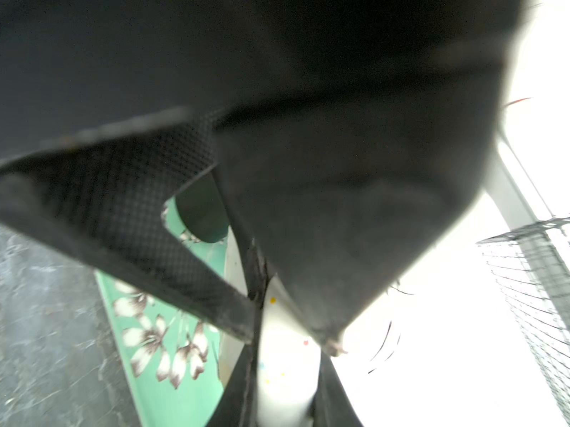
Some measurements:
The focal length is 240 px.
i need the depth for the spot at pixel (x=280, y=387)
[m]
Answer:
0.067 meters
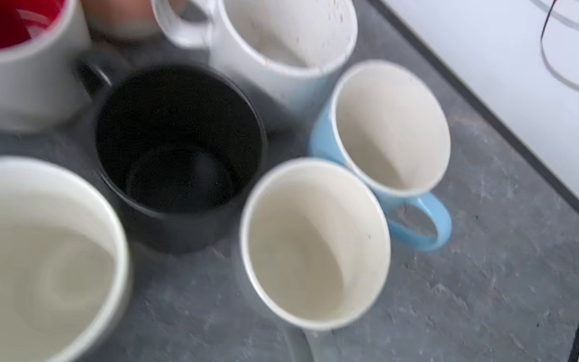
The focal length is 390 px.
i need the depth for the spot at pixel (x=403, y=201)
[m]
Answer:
0.225 meters
